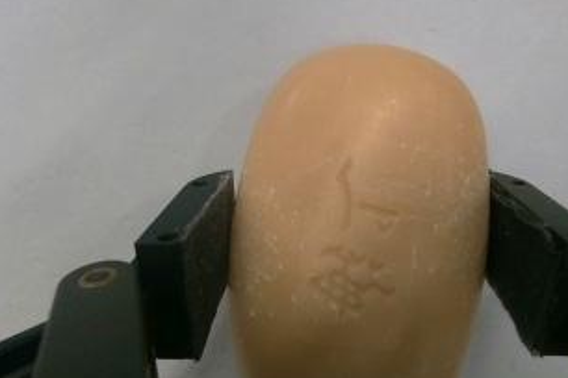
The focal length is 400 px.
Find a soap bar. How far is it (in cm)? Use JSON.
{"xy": [359, 241], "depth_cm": 8.0}
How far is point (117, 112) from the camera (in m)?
0.118
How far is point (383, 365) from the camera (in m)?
0.082
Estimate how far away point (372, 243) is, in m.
0.080
